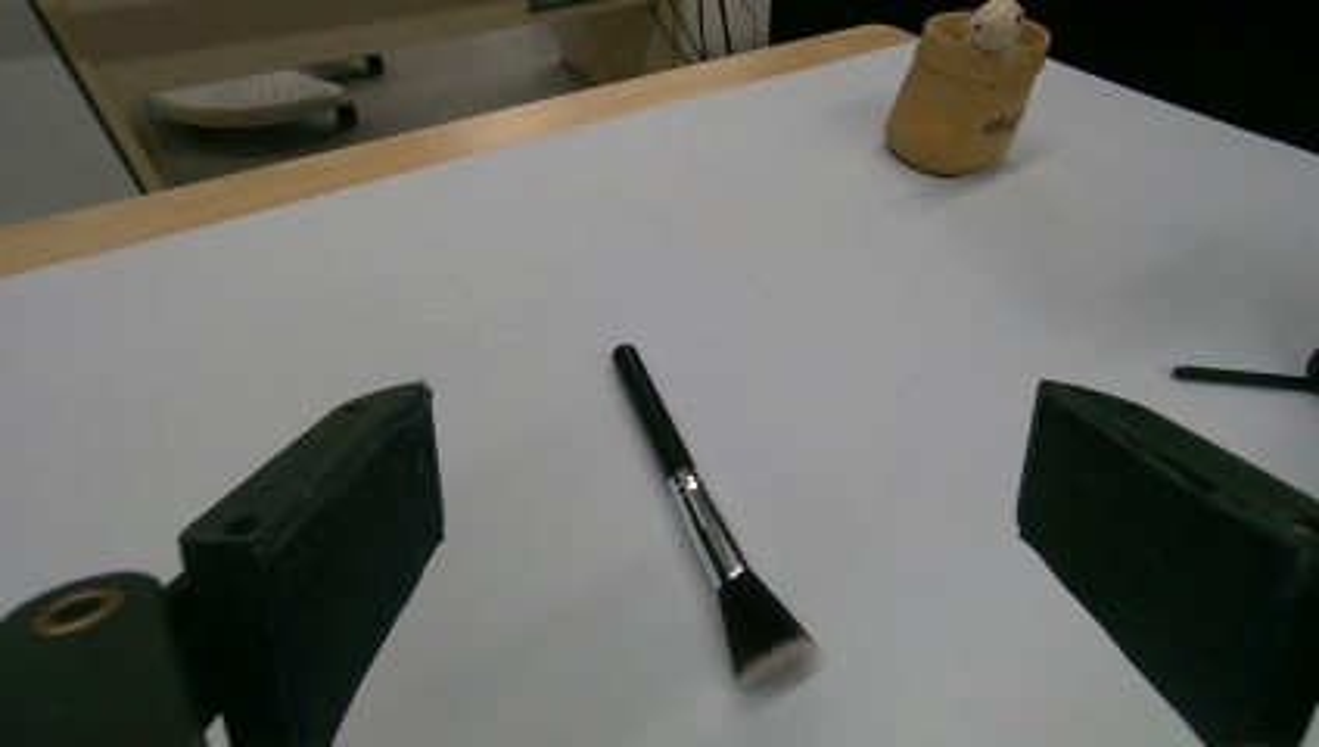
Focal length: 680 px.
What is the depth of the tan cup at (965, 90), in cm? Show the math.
Physical size: about 7.2 cm
Opposite edges: (911, 68), (1021, 113)
Apparent size = sqrt((1021 - 911)^2 + (113 - 68)^2) = 119 px
Depth = focal length * physical size / apparent size = 680 * 7.2 / 119 = 41.1 cm
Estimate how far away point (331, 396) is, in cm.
28.1
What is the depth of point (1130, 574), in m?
0.077
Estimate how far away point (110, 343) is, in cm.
30.1
